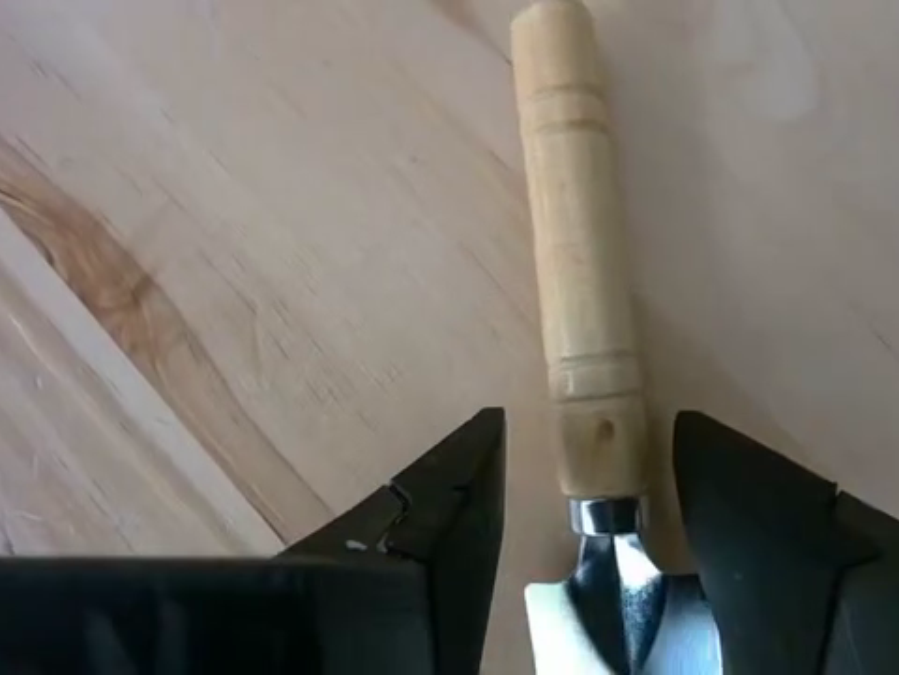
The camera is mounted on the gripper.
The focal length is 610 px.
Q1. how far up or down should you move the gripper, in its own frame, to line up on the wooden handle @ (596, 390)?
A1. Approximately 0.4 inches up.

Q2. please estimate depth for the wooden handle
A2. It's roughly 4.4 inches from the lens.

